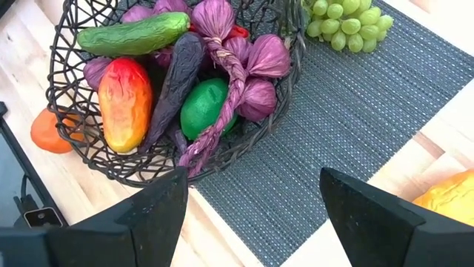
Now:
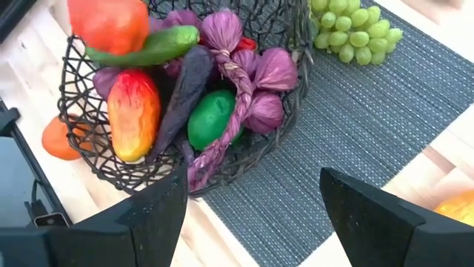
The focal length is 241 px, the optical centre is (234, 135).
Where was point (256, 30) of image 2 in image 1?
[248, 20]
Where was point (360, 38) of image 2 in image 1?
[351, 25]
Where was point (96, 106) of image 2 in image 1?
[87, 97]
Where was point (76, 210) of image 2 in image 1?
[68, 204]
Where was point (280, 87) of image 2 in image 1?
[273, 73]
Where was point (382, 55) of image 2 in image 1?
[373, 43]
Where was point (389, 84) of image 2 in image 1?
[381, 71]
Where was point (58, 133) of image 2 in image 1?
[47, 125]
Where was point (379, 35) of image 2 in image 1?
[370, 22]
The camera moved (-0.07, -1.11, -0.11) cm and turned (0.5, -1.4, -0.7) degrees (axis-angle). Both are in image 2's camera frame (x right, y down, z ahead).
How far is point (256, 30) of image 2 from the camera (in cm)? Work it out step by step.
In image 1: (248, 20)
Lens distortion: small
Corrected for the turn = (248, 20) rotated by (-0.5, 1.4, 0.7) degrees = (255, 23)
Shift in y = 23 − 30 = -7 px, too small to triangulate
Depth ≈ 35.4 cm
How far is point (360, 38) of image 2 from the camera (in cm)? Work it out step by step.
In image 1: (351, 25)
Lens distortion: small
Corrected for the turn = (351, 25) rotated by (-0.5, 1.4, 0.7) degrees = (359, 28)
Shift in y = 28 − 38 = -10 px
Pixels from centre = 28 − 135 = -107 px
Depth = (focal length × move down − pixels from centre × move ahead) ÷ shift = (241 × (-1.11) − (-107) × (-0.11)) ÷ (-10) = (-267.51 − 11.77) ÷ (-10) = -279.28 ÷ (-10) = 27.9 cm
